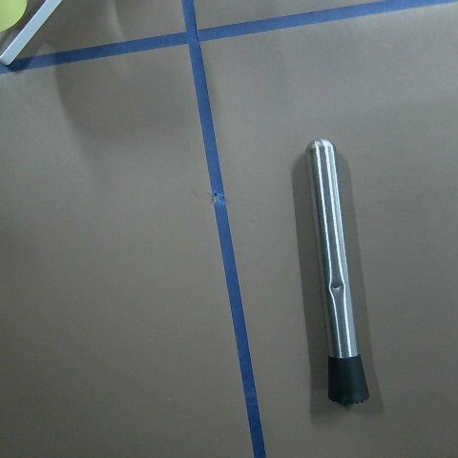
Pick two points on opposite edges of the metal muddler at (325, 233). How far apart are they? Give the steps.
True size ≈ 20.6 cm
Edges: (312, 141), (350, 404)
Size in pixels = √((350 - 312)² + (404 - 141)²) = 266 px
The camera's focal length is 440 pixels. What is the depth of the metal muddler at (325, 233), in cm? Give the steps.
Depth = focal length × true size / size in pixels = 440 × 20.6 / 266 = 34.1 cm
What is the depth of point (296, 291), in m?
0.367
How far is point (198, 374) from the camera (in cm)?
36.7
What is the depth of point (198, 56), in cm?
36.5
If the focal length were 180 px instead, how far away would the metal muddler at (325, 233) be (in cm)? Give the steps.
Depth = focal length × true size / size in pixels = 180 × 20.6 / 266 = 13.9 cm
